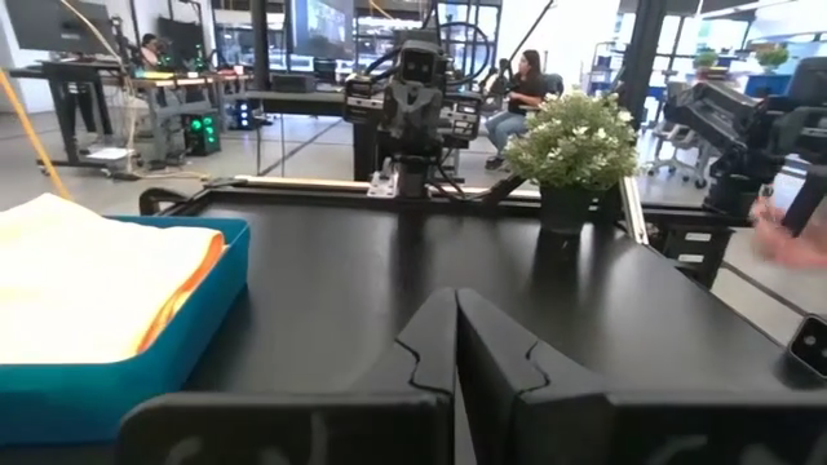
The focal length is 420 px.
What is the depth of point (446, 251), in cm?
57.5
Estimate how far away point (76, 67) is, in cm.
357.3
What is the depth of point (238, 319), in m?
0.404
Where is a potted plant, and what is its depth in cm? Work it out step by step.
Position in the image: (573, 155)
Endpoints: (528, 116), (608, 187)
Size in pixels = √((608 - 528)² + (187 - 116)²) = 107 px
Actual size ≈ 15.7 cm
Depth = focal length · actual size / size in pixels = 420 · 15.7 / 107 = 61.6 cm
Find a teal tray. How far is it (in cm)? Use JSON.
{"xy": [65, 401], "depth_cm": 24.7}
